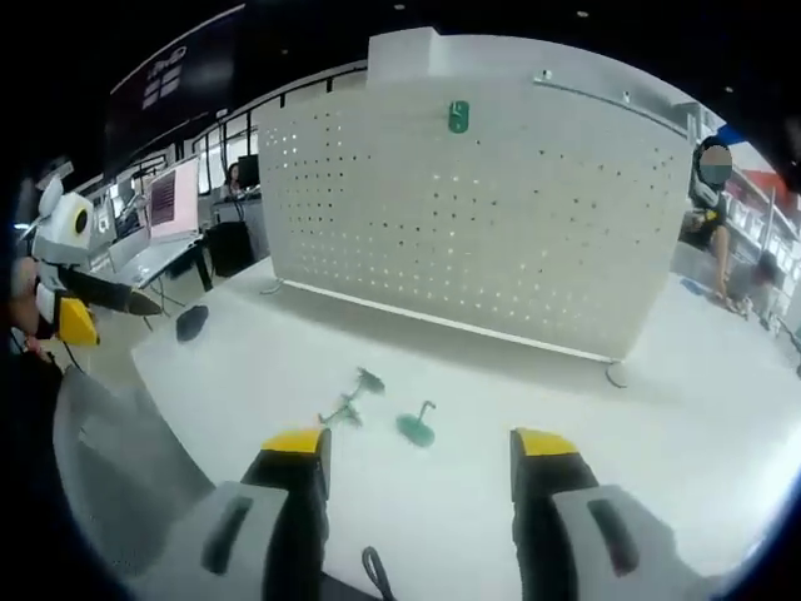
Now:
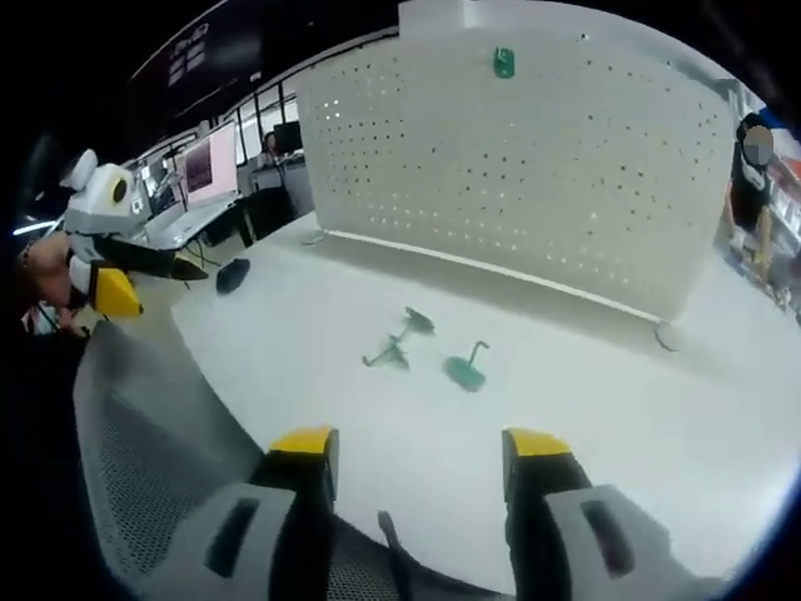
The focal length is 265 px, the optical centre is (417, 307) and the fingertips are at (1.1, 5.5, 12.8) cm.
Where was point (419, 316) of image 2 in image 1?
[370, 375]
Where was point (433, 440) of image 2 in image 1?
[389, 493]
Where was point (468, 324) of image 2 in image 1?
[416, 383]
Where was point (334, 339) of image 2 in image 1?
[290, 397]
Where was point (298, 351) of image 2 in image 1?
[256, 406]
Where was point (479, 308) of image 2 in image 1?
[427, 365]
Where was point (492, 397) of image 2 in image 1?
[443, 450]
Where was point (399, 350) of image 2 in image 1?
[352, 408]
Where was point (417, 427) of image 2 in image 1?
[373, 482]
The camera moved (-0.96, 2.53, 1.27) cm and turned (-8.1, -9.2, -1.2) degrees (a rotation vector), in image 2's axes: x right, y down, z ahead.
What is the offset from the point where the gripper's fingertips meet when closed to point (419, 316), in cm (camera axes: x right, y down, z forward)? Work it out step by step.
In image 1: (370, 375)
Lens distortion: too large to triangulate
Estimated depth ≈ 31.3 cm
Right of the camera = (x - centre x) · depth / focal length = (419 - 417) · 31.3 / 265 = 0.2 cm
Down from the camera = (y - centre y) · depth / focal length = (316 - 307) · 31.3 / 265 = 1.1 cm
From the fingertips = (right, down, depth) - fingertips = (0.2, 1.1, 31.3) - (1.1, 5.5, 12.8) = (-0.9, -4.4, 18.5) cm
Between the fingers? no
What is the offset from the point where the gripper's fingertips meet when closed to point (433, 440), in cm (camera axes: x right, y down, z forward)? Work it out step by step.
In image 1: (389, 493)
Lens distortion: too large to triangulate
Estimated depth ≈ 21.1 cm
Right of the camera ≈ 1.4 cm
Down from the camera ≈ 11.6 cm
From the fingertips = (right, down, depth) - fingertips = (1.4, 11.6, 21.1) - (1.1, 5.5, 12.8) = (0.3, 6.1, 8.3) cm
Between the fingers? no
